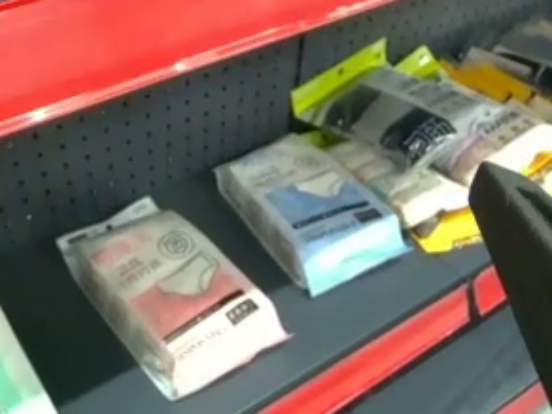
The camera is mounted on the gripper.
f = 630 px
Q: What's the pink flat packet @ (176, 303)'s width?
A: 0.127 metres
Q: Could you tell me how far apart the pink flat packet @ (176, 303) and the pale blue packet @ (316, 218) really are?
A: 0.176 metres
